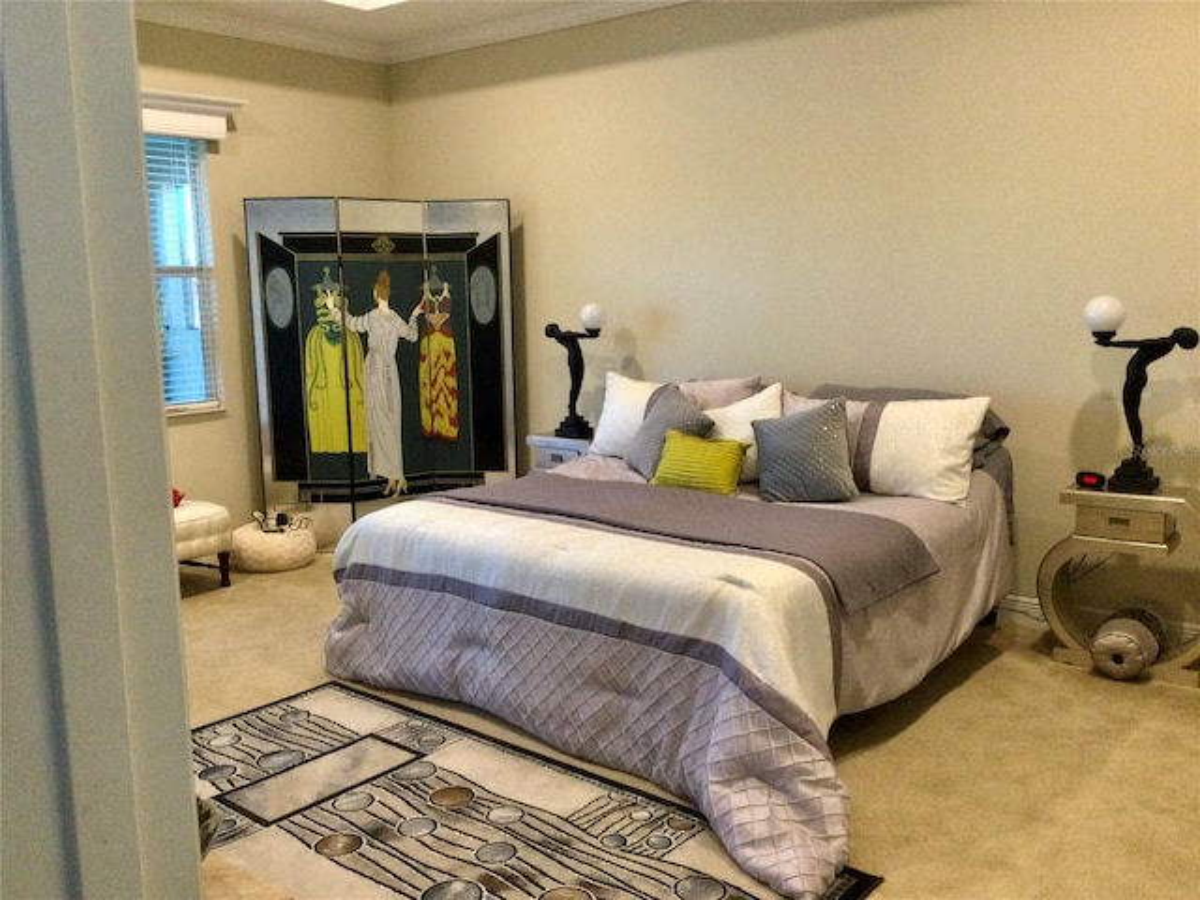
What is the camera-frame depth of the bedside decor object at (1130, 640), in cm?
350.2
